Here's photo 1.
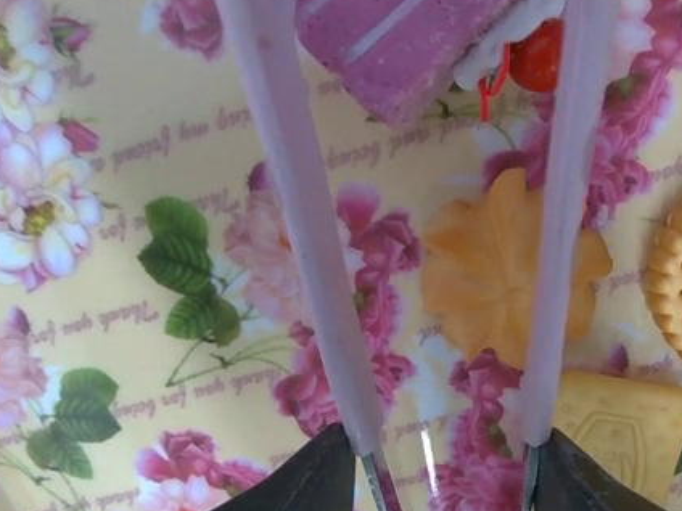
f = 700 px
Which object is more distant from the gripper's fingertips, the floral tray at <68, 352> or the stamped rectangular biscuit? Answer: The floral tray
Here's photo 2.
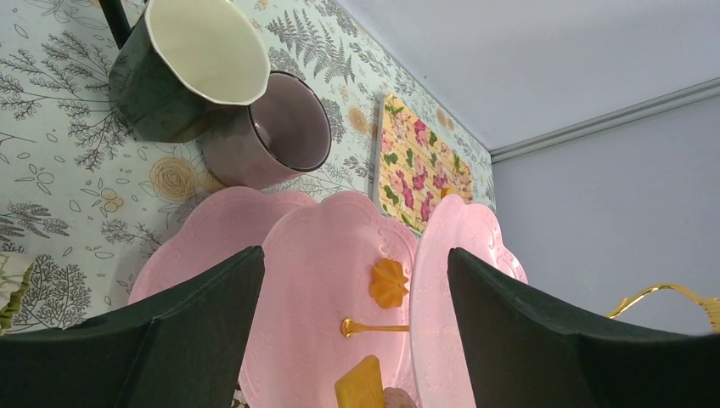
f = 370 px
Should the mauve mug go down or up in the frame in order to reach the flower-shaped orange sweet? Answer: Down
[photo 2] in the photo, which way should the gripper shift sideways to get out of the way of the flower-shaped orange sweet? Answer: Left
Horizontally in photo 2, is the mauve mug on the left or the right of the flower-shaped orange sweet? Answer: Left
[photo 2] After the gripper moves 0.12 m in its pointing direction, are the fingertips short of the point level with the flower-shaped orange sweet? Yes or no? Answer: No
